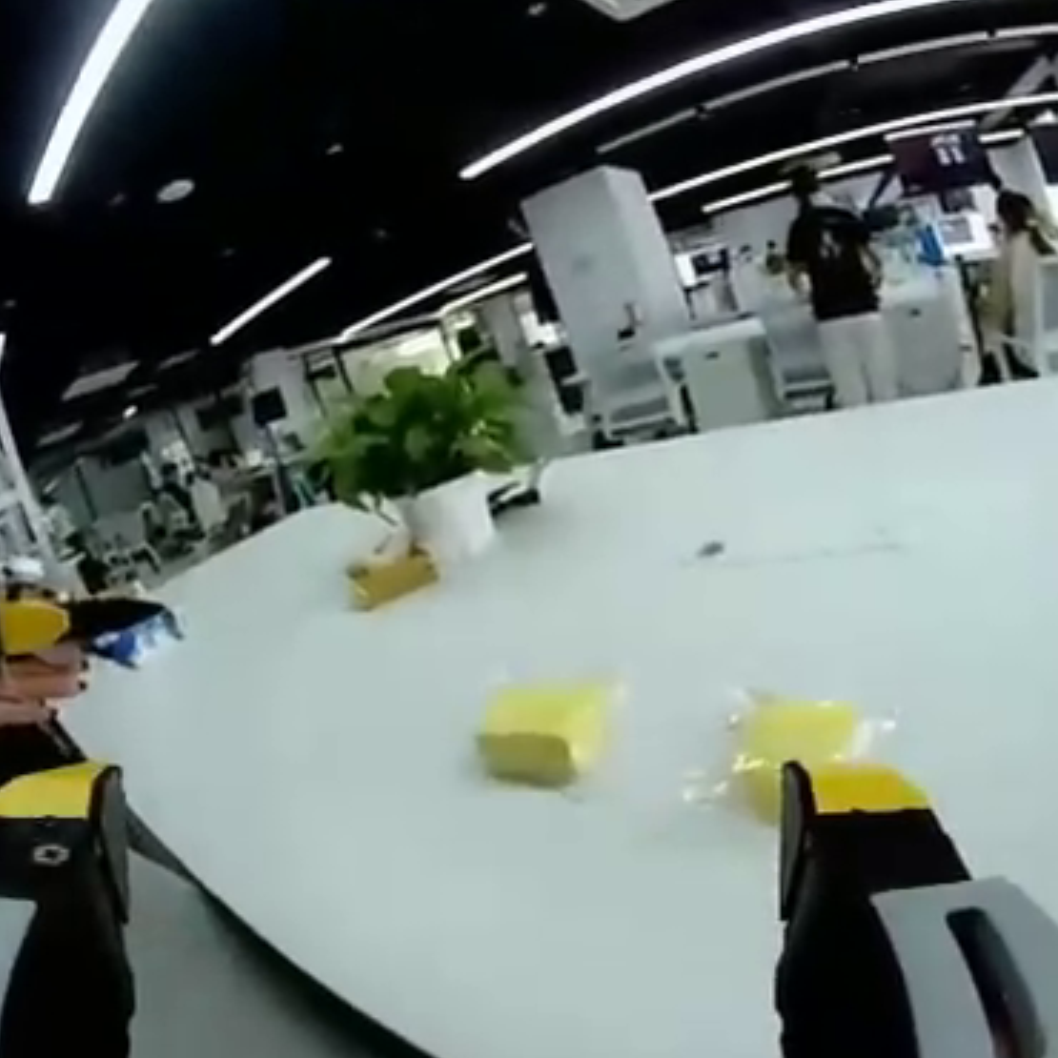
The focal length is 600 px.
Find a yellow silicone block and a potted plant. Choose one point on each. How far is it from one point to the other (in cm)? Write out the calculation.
Yellow silicone block: pixel (544, 730), depth ≈ 40.5 cm
Potted plant: pixel (418, 444), depth ≈ 87.2 cm
Offset across the image ≈ 27.4 cm
Depth offset = 87.2 - 40.5 = 46.7 cm
Straight-line distance = √(offset across the image² + depth offset²) = √(27.4² + 46.7²) = 54.1 cm
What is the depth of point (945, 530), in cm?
47.0
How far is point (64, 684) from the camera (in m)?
0.332
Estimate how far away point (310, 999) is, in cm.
27.5
